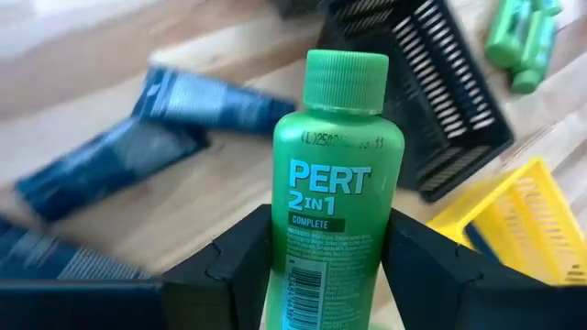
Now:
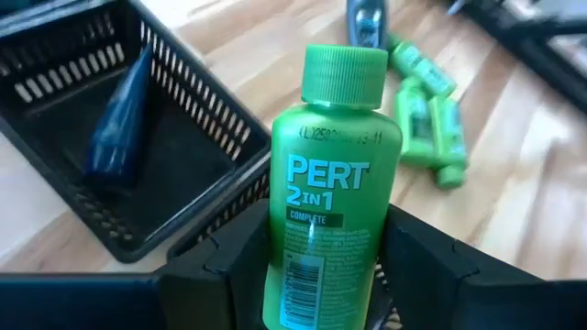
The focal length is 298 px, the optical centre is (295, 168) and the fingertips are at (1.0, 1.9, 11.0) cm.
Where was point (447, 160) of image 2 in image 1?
[529, 64]
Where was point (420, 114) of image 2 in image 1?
[522, 16]
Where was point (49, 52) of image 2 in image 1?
out of view
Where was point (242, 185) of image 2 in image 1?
out of view
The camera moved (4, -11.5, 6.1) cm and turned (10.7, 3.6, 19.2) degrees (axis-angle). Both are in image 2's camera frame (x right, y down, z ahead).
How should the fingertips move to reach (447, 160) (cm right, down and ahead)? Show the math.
Same point in image 1: (529, 64)
Lens distortion: small
Corrected for the turn = (529, 64) rotated by (-10.7, -3.6, -19.2) degrees = (454, 65)
Disparity in y = 65 − 160 = -95 px
Pixels from centre = 65 − 168 = -103 px
Depth = (focal length × move down − pixels from centre × move ahead) / disparity = (298 × (-11.5) − (-103) × 6.1) / (-95) = (-3427 − (-628.3)) / (-95) = -2798.7 / (-95) = 29.5 cm
Right of the camera = (x − centre x) × depth / focal length = (447 − 295) × 29.5 / 298 = 15.0 cm
Down from the camera = (y − centre y) × depth / focal length = (160 − 168) × 29.5 / 298 = -0.8 cm
Offset = (right, down, depth) − fingertips = (15.0, -0.8, 29.5) − (1.0, 1.9, 11.0) = (14.0, -2.7, 18.5) cm
Between the fingers? no
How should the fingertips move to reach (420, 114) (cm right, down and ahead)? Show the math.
Same point in image 1: (522, 16)
Lens distortion: small
Corrected for the turn = (522, 16) rotated by (-10.7, -3.6, -19.2) degrees = (431, 31)
Disparity in y = 31 − 114 = -83 px
Pixels from centre = 31 − 168 = -137 px
Depth = (focal length × move down − pixels from centre × move ahead) / disparity = (298 × (-11.5) − (-137) × 6.1) / (-83) = (-3427 − (-835.7)) / (-83) = -2591.3 / (-83) = 31.2 cm
Right of the camera = (x − centre x) × depth / focal length = (420 − 295) × 31.2 / 298 = 13.1 cm
Down from the camera = (y − centre y) × depth / focal length = (114 − 168) × 31.2 / 298 = -5.7 cm
Offset = (right, down, depth) − fingertips = (13.1, -5.7, 31.2) − (1.0, 1.9, 11.0) = (12.1, -7.6, 20.2) cm
Between the fingers? no
